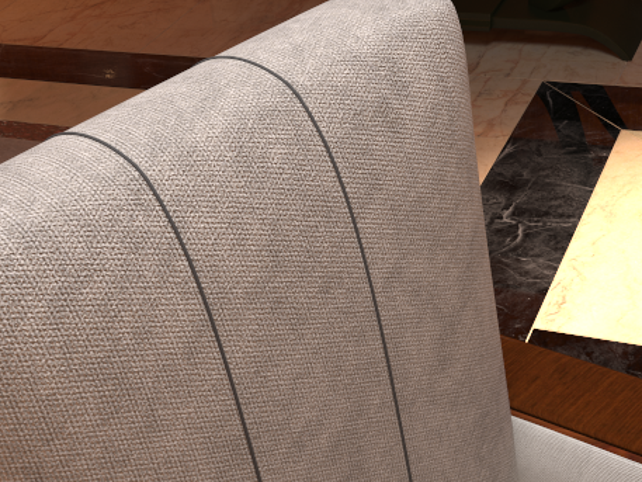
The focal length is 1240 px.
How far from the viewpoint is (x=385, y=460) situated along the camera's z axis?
0.96m

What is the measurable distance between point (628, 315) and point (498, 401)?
1.23 meters

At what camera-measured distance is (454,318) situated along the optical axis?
101 centimetres

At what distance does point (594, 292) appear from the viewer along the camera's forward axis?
7.65 ft

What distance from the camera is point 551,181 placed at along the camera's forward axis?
2.70m

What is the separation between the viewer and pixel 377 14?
964 mm

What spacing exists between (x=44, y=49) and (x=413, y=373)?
2.89 metres

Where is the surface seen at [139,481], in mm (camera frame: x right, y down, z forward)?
(-115, 153, 785)

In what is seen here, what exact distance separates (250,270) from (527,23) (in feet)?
8.31

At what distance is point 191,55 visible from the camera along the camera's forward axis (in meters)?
3.49

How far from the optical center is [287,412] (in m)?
0.87

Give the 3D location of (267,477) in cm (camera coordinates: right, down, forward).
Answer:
(-4, 16, 86)

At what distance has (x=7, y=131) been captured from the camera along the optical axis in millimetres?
3157

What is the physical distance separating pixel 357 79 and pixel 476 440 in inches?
13.3

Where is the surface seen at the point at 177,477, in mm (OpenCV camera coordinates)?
(-93, 154, 805)

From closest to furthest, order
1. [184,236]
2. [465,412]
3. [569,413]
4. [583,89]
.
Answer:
[184,236], [465,412], [569,413], [583,89]

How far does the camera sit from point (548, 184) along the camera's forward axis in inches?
106

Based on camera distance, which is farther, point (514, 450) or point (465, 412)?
point (514, 450)

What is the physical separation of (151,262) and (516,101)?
2366mm

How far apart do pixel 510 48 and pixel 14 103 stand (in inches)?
52.0

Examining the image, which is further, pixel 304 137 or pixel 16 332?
pixel 304 137

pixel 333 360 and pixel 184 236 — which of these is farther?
pixel 333 360

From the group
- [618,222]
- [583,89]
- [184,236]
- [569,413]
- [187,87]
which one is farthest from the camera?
[583,89]
